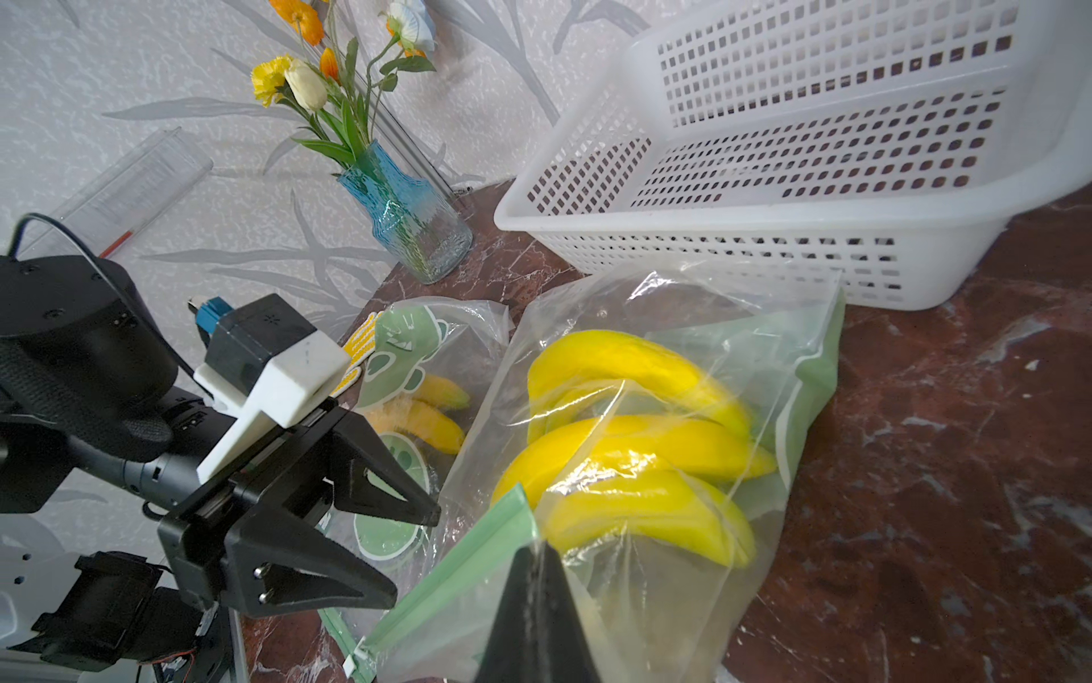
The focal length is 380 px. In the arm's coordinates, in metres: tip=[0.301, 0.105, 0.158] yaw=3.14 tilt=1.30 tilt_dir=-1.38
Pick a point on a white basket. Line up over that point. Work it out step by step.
White basket: at (805, 138)
Going straight down, the gripper lands at: (710, 655)
Error right in the image: about 0.182 m
Error up in the image: about 0.321 m
Image right, in the arm's axes = (cos(yaw), sin(yaw)) = (cos(3.14), sin(3.14)) = (-1.000, 0.002)
Image up, in the arm's axes = (-sin(yaw), cos(yaw)) = (-0.002, -1.000)
Move = error right * image right + error up * image up = 0.182 * (-1.000, 0.002) + 0.321 * (-0.002, -1.000) = (-0.183, -0.321) m
New position = tip + move = (0.301, 0.105) + (-0.183, -0.321) = (0.118, -0.216) m
Distance to move = sqrt((-0.183)^2 + (-0.321)^2) = 0.369 m
Lined up to begin with (within 0.02 m)? 0.369 >= 0.02, so no
